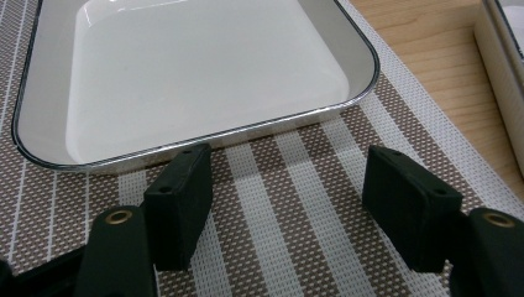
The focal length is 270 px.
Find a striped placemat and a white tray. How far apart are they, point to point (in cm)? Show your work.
Striped placemat: pixel (293, 243), depth ≈ 9.8 cm
White tray: pixel (161, 76), depth ≈ 13.9 cm
Offset across the image ≈ 9.7 cm
Depth offset = 13.9 − 9.8 = 4.1 cm
Straight-line distance = √(offset across the image² + depth offset²) = √(9.7² + 4.1²) = 10.5 cm
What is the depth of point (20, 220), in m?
0.10
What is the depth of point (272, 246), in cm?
9.8
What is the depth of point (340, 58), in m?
0.14
